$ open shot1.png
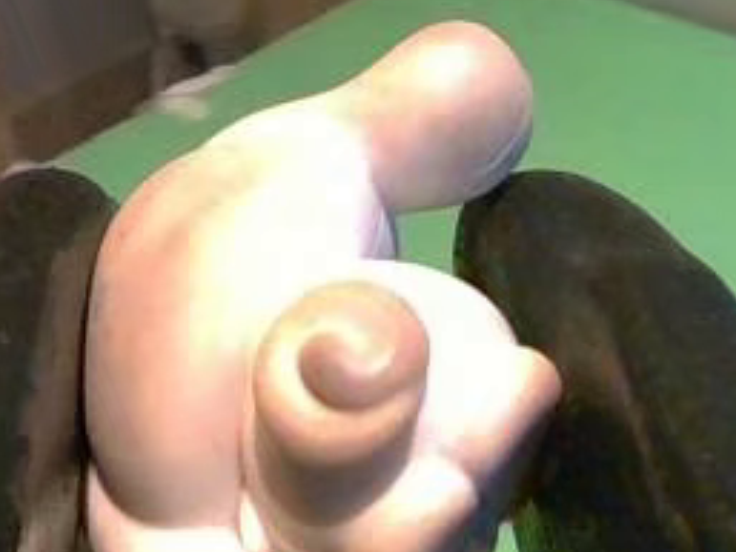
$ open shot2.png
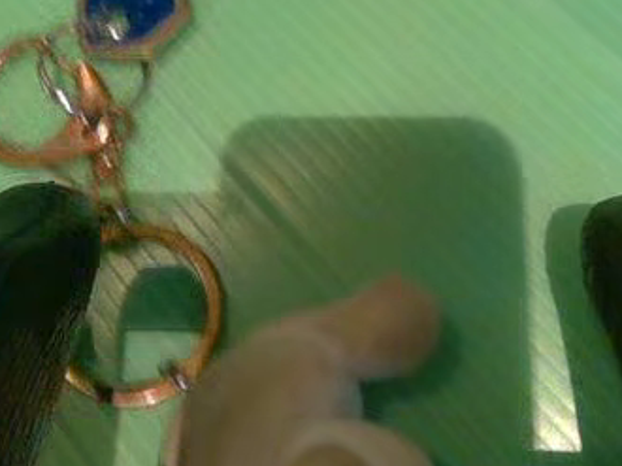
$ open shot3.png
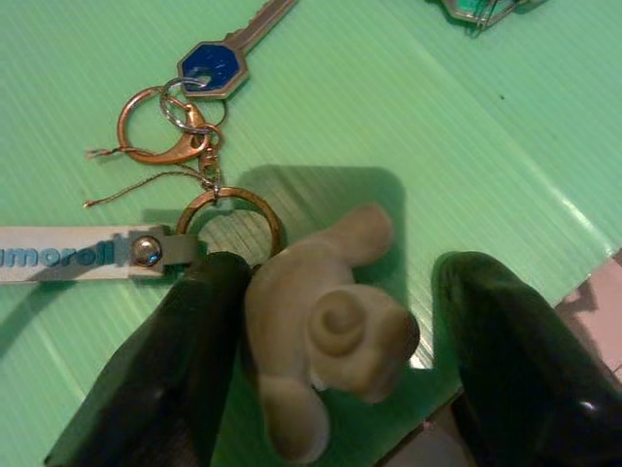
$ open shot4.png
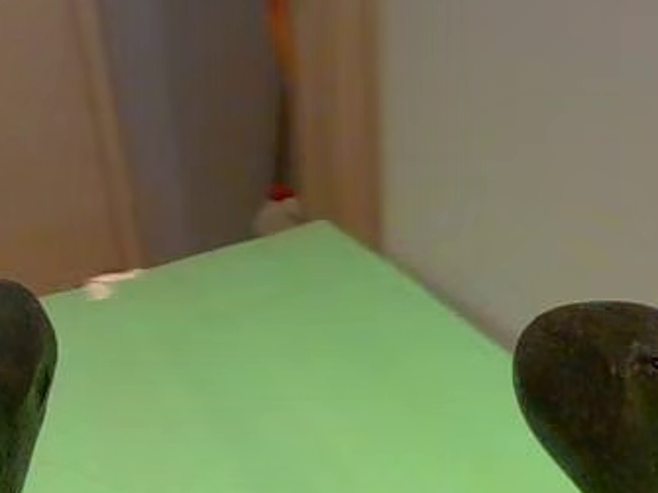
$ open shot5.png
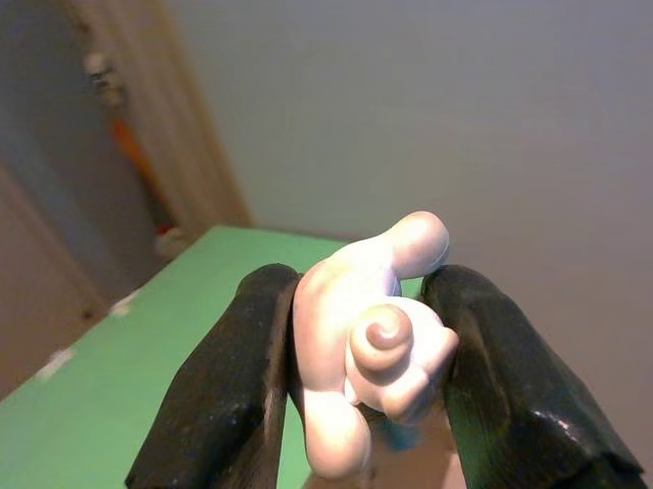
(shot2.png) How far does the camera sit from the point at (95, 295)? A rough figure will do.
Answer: ~12 cm
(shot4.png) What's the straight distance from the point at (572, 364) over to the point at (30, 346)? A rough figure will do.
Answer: ~6 cm
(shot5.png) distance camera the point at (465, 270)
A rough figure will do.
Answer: ~9 cm
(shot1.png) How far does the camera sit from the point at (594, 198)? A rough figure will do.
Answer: ~9 cm
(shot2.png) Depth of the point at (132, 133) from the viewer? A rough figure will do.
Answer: ~12 cm
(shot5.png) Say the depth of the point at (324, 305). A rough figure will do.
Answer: ~8 cm
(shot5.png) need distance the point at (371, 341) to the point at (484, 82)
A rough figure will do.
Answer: ~42 cm
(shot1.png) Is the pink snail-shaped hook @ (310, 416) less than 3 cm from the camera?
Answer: No
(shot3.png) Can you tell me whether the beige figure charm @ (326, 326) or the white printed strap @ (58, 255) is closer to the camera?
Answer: The beige figure charm
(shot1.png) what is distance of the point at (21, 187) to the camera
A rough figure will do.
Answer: ~9 cm
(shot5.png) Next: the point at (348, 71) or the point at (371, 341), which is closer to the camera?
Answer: The point at (371, 341)
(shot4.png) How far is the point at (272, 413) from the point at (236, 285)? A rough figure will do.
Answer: ~22 cm
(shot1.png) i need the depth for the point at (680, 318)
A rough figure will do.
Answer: ~7 cm
